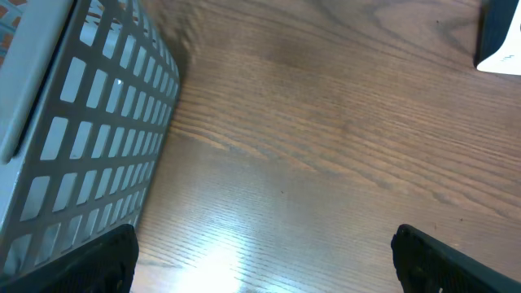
Input: In the wrist cam view, is the grey lattice basket at (89,73) up or down from where the gripper points, and by how much?
Output: A correction of 4.0 cm up.
Input: Which way, and how far, should the hand shift sideways to be centered on the grey lattice basket at (89,73)?
Output: Close to 11.1 cm left.
